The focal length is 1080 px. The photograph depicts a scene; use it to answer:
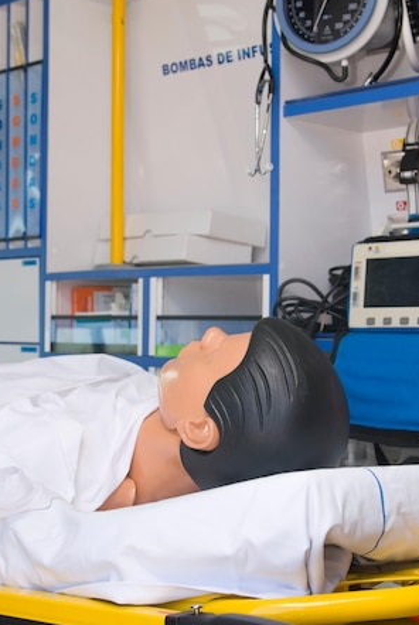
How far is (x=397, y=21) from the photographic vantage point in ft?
8.98

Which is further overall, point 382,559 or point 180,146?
point 180,146

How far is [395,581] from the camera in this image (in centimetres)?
141

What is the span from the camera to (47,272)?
138 inches

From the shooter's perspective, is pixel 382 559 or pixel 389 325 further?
pixel 389 325

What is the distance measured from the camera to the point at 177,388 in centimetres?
153

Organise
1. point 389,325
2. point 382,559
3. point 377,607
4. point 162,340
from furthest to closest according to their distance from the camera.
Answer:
point 162,340
point 389,325
point 382,559
point 377,607

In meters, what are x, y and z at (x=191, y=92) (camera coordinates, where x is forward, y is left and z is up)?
(3.51, 0.06, 0.72)

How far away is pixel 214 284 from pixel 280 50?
83cm

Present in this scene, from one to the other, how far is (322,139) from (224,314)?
71 centimetres

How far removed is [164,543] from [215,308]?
2.13 meters

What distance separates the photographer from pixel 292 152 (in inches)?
114

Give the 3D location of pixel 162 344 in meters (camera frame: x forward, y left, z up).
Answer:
(3.18, 0.14, -0.09)

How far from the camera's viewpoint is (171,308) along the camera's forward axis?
321 cm

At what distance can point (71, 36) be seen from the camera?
3572mm

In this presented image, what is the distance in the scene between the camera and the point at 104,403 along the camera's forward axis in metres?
1.67

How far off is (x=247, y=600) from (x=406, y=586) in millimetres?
204

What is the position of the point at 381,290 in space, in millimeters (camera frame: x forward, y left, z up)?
(2578, -408, 52)

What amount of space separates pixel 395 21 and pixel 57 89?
125cm

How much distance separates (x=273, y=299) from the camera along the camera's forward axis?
285 cm

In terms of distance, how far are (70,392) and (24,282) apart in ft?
6.34

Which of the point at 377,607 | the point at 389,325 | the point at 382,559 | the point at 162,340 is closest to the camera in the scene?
the point at 377,607

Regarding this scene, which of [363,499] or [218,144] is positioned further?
[218,144]
